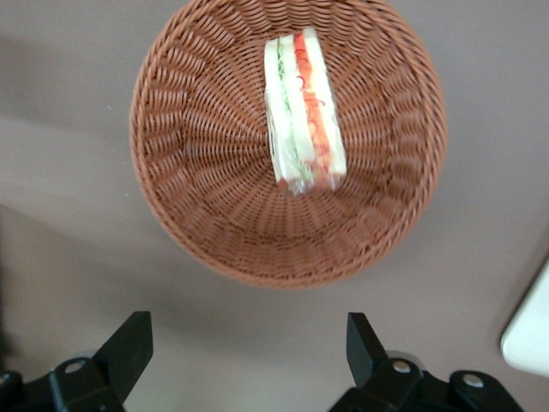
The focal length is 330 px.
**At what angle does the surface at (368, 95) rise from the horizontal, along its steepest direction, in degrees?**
7°

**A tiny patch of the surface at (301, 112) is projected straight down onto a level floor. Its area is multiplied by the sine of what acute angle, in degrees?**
53°

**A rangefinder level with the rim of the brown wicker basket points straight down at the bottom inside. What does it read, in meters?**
0.044 m

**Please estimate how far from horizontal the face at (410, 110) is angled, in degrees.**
63°

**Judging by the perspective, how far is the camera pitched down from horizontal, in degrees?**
71°

